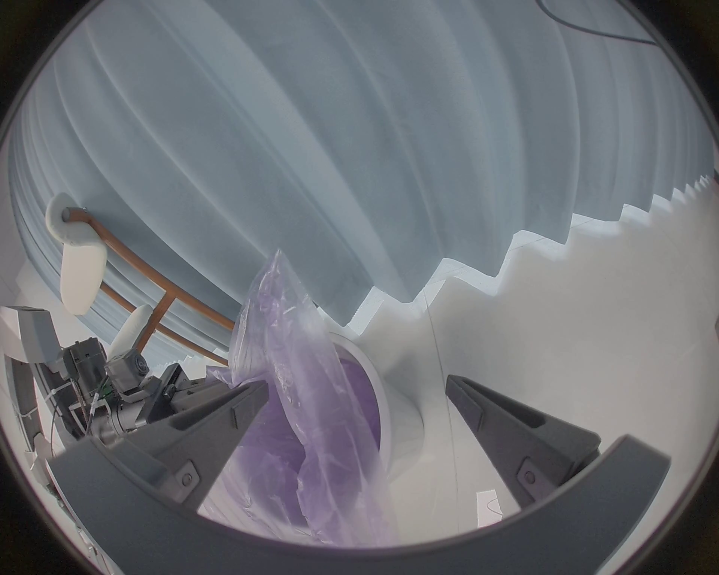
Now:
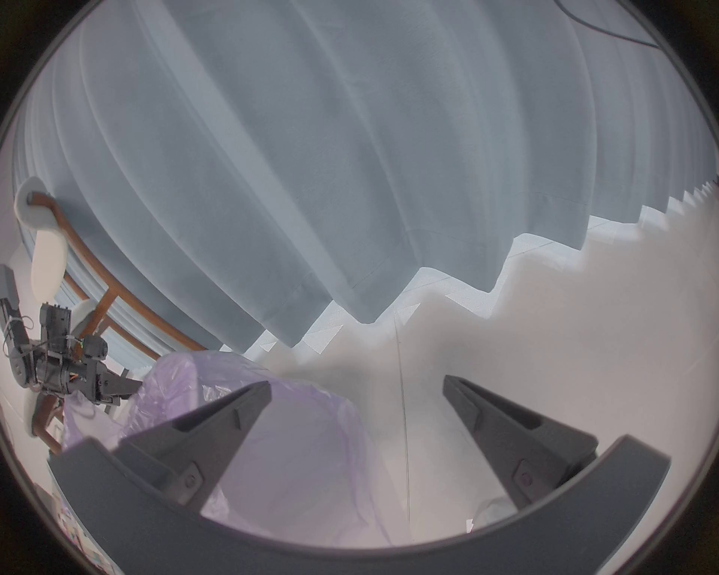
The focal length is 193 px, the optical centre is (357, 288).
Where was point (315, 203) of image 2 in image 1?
[381, 220]
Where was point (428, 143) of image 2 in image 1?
[457, 179]
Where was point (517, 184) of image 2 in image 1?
[517, 194]
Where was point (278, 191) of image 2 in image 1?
[356, 212]
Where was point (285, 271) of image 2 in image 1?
[340, 266]
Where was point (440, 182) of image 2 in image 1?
[463, 204]
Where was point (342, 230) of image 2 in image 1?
[396, 237]
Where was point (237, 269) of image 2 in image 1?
[306, 266]
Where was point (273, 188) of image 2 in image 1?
[352, 210]
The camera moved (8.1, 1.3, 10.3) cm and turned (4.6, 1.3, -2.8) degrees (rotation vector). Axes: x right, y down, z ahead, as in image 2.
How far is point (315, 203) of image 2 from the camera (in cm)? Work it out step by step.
In image 1: (381, 220)
Lens distortion: small
Corrected for the turn = (381, 220) rotated by (-4.6, -1.3, 2.8) degrees = (379, 238)
Disparity in x = 379 − 315 = 64 px
Pixels from centre = 379 − 357 = 22 px
Depth = (focal length × move right − pixels from centre × move ahead) ÷ disparity = (193 × 8.1 − 22 × 10.3) ÷ 64 = (1563.3 − 226.6) ÷ 64 = 1336.7 ÷ 64 = 20.9 cm
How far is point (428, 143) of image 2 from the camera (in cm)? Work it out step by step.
In image 1: (457, 179)
Lens distortion: too large to triangulate
Depth by eye ≈ 16.6 cm
